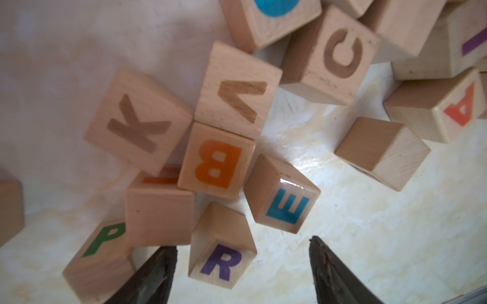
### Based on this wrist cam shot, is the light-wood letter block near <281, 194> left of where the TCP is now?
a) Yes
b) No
b

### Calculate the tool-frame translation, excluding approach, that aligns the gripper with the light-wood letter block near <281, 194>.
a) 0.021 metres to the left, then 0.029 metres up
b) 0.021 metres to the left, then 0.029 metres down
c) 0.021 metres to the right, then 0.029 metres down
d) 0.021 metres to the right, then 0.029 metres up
d

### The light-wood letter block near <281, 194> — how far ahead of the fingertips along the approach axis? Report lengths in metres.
0.006 metres

